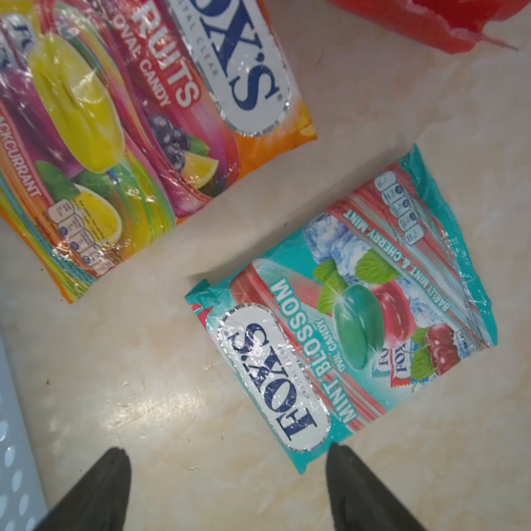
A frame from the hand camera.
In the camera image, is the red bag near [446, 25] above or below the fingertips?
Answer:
Above.
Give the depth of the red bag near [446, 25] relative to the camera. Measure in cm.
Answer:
12.7 cm.
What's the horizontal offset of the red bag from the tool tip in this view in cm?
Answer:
Right: 9.1 cm.
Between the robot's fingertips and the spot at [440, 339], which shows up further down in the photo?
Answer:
The robot's fingertips.
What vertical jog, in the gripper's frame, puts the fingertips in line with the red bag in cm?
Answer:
Up: 12.3 cm.
